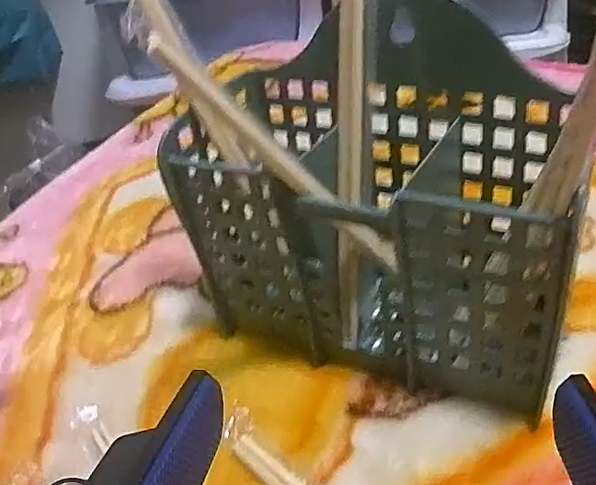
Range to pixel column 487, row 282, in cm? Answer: About 19.1 cm
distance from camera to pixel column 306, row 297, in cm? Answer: About 24.9 cm
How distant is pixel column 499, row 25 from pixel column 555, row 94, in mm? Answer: About 626 mm
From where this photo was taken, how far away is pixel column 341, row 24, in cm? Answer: About 23.1 cm
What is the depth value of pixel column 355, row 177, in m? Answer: About 0.244 m
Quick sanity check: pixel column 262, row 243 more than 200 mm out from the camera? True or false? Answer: True
